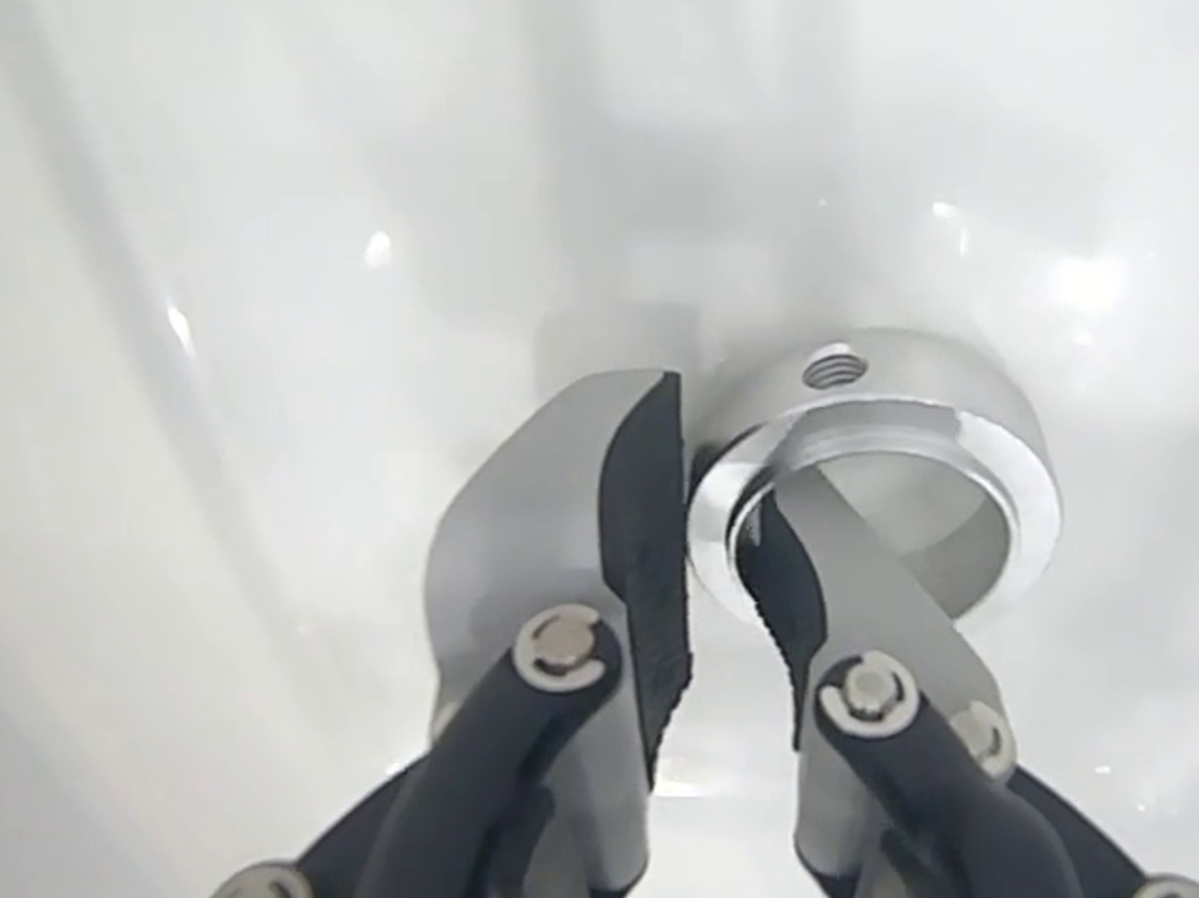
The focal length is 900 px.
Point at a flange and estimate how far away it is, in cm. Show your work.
Pixel: (918, 428)
Edges: (700, 475), (1051, 472)
Apparent size = sqrt((1051 - 700)**2 + (475 - 472)**2) = 351 px
Actual size ~ 4.5 cm
Depth = focal length * actual size / apparent size = 900 * 4.5 / 351 = 11.5 cm
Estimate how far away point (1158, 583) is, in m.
0.142
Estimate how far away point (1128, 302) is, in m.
0.108
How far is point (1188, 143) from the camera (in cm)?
9.5
